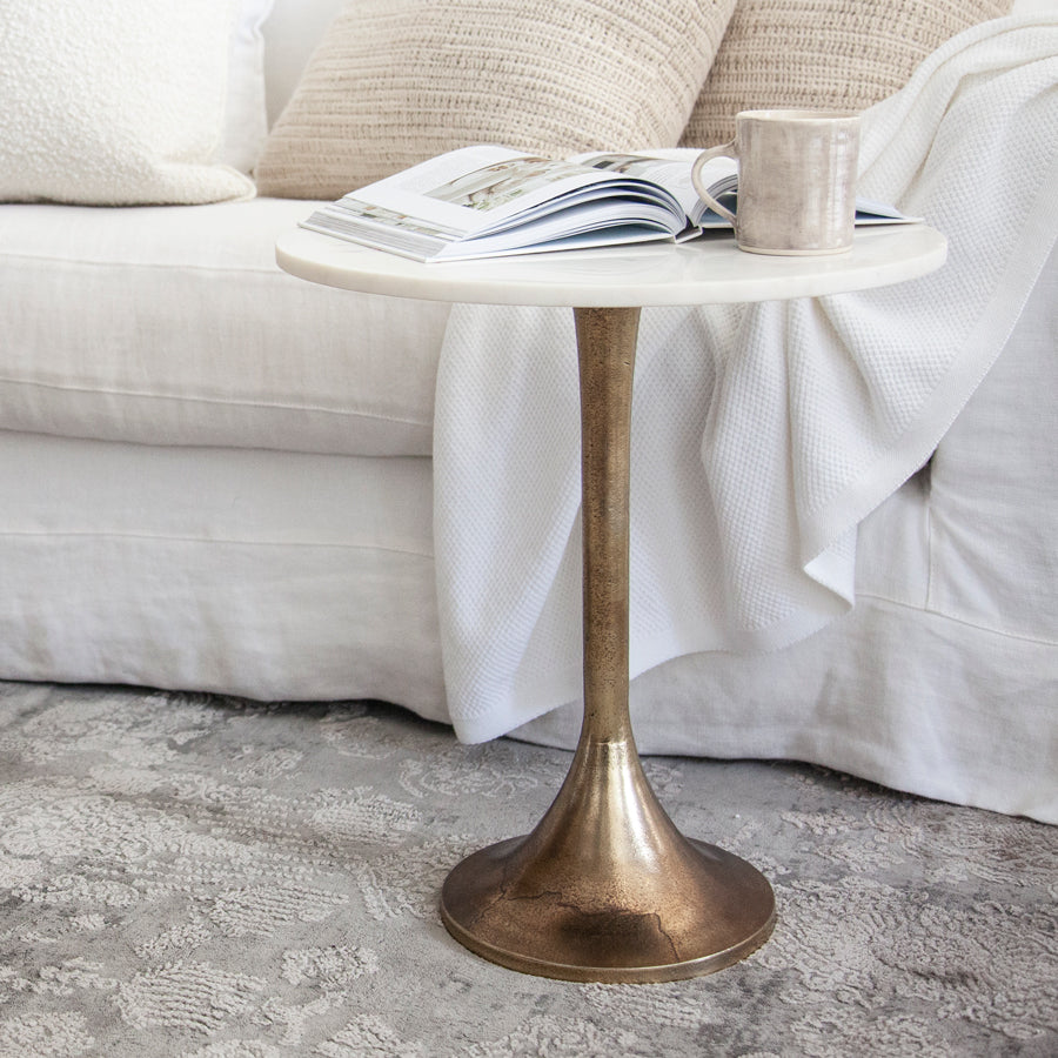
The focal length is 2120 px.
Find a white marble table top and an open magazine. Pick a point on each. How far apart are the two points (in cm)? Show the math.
White marble table top: at (620, 272), depth ~ 134.2 cm
Open magazine: at (536, 202), depth ~ 140.5 cm
Offset in the image plane ~ 7.5 cm
Depth offset = 140.5 - 134.2 = 6.3 cm
Total distance = sqrt(offset in the image plane**2 + depth offset**2) = sqrt(7.5**2 + 6.3**2) = 9.8 cm
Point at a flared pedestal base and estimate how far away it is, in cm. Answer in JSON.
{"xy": [610, 916], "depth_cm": 152.0}
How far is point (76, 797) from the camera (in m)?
1.778
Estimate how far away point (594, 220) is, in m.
1.416
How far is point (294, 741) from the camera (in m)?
1.894
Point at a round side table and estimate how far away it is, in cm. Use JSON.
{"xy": [605, 795], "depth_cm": 155.7}
